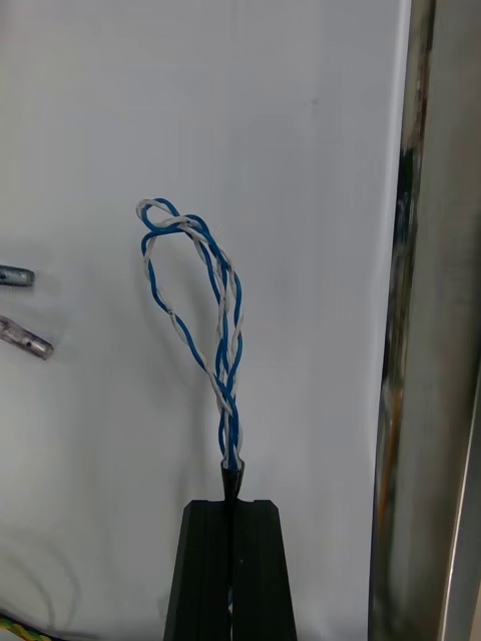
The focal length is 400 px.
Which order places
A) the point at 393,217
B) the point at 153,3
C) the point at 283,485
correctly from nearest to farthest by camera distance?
the point at 153,3 < the point at 393,217 < the point at 283,485

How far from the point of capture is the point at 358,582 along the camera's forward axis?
0.16 meters

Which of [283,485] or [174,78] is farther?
[283,485]

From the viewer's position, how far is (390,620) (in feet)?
0.50

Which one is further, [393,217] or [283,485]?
[283,485]

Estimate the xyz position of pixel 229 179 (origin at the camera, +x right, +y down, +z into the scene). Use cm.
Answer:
(-0.1, -3.9, 11.0)

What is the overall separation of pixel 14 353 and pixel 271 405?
82mm

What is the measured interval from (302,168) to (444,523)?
0.375 feet

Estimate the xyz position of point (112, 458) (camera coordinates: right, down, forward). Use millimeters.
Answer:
(-40, 46, 131)

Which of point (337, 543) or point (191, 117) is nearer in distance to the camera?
point (191, 117)

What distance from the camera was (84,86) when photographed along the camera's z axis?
100 millimetres

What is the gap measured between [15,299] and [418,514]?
144 millimetres

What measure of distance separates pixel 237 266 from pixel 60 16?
76mm

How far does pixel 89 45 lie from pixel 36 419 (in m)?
0.11

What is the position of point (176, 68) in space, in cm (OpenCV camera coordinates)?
(-1.4, -6.5, 10.1)

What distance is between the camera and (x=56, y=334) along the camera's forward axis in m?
0.12

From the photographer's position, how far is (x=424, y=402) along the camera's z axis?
120 millimetres

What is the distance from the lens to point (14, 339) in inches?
4.54

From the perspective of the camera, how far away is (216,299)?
0.12 m

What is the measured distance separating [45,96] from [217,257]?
60 millimetres

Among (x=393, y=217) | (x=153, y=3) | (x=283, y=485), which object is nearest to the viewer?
(x=153, y=3)

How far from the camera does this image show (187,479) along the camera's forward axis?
0.447ft

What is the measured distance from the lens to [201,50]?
100 millimetres
